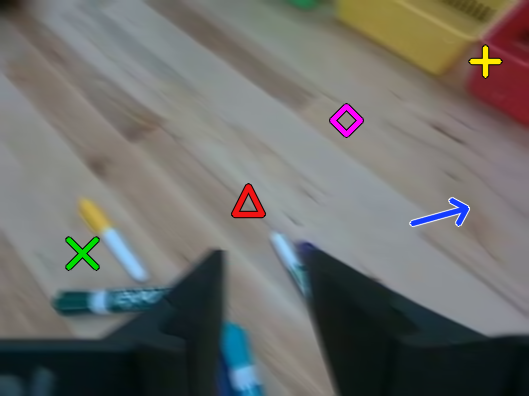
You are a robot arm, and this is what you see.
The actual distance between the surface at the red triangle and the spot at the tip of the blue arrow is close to 17.9 centimetres.
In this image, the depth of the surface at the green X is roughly 27.6 centimetres.
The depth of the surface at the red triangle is 30.3 centimetres.
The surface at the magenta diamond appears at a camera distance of 34.3 centimetres.
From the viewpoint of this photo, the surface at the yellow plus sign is 32.3 centimetres away.
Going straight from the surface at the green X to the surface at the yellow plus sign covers 37.5 centimetres.
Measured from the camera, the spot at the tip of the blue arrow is 30.8 centimetres away.
